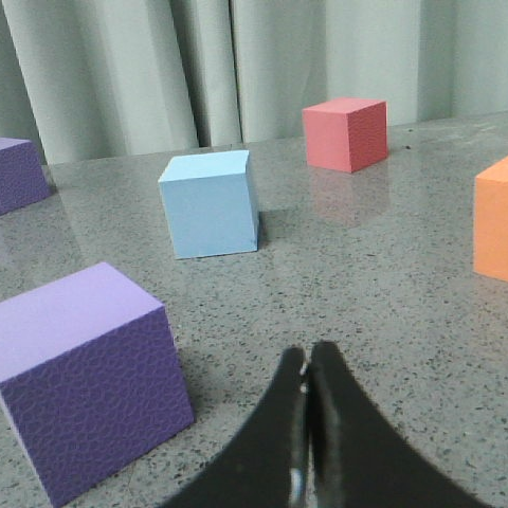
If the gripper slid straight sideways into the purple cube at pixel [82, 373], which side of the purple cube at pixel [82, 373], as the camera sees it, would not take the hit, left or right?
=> left
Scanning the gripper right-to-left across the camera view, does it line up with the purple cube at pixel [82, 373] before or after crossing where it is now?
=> after
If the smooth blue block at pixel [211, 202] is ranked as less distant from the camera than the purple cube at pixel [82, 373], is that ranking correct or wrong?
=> wrong
